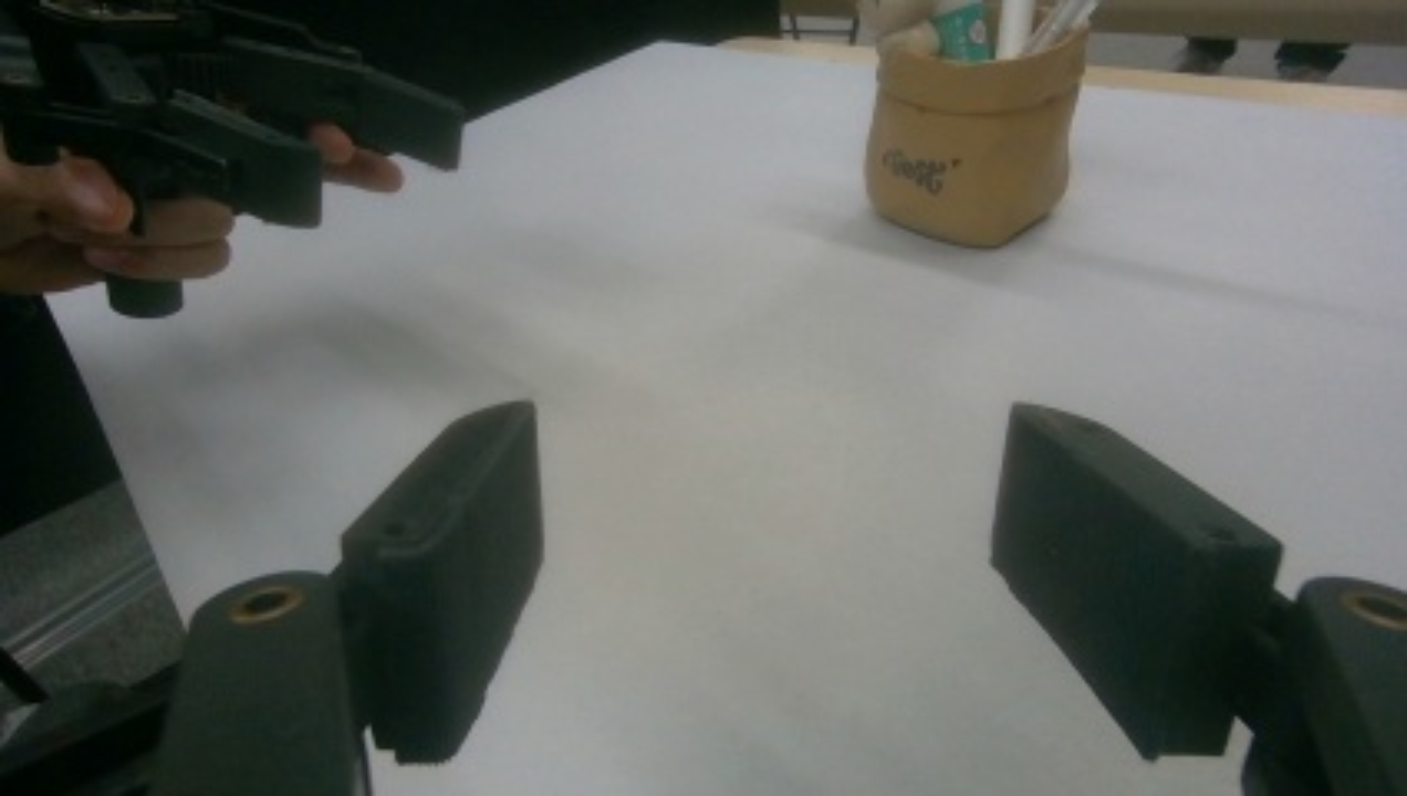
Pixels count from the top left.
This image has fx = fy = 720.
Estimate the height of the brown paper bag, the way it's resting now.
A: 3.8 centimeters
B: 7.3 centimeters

B

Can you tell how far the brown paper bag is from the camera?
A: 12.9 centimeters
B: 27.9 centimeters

B

